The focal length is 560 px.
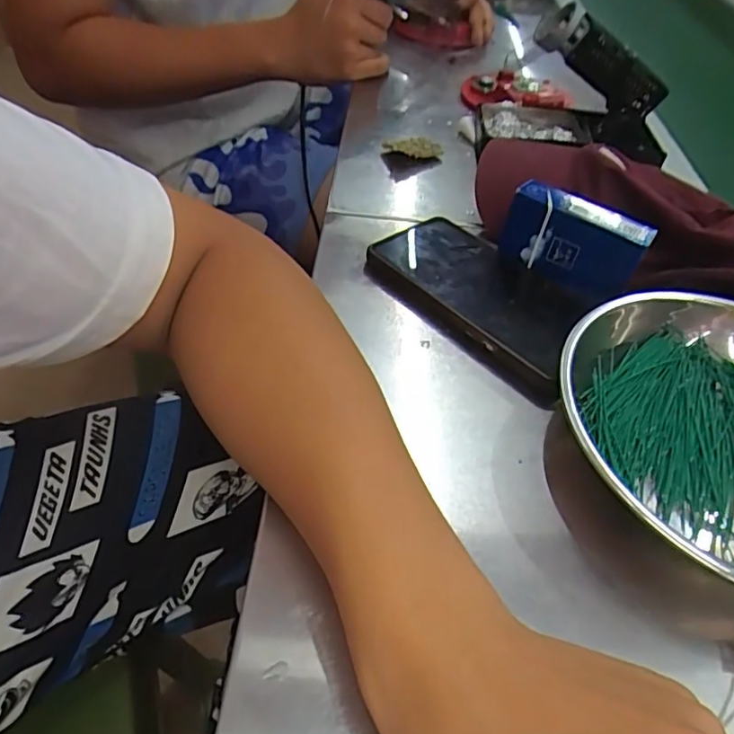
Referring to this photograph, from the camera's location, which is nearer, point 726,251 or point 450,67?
point 726,251

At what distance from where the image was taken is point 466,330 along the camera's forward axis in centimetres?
34.7

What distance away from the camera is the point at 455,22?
75.4cm

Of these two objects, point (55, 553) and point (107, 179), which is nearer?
point (107, 179)

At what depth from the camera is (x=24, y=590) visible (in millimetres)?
357

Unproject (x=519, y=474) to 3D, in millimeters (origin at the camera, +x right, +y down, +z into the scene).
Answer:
(79, 56, 290)

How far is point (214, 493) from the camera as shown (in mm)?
403

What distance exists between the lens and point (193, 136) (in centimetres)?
77.0

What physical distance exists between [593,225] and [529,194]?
0.151ft

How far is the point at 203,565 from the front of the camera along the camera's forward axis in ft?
1.298

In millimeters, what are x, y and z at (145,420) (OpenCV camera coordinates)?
(-170, 41, 434)

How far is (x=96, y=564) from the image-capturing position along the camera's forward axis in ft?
1.229

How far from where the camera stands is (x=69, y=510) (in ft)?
1.258

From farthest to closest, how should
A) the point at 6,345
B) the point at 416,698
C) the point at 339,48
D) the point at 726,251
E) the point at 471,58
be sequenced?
the point at 471,58, the point at 339,48, the point at 726,251, the point at 6,345, the point at 416,698

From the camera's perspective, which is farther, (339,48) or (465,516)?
(339,48)

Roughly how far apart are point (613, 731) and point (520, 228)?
31.0cm

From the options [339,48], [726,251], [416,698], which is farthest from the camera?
[339,48]

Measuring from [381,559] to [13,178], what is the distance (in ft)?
0.652

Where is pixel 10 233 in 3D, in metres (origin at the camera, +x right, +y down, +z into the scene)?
(-0.136, -0.051, 0.216)

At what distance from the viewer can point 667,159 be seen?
0.502 metres

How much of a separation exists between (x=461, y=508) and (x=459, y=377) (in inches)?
3.31

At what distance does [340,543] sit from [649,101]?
487mm
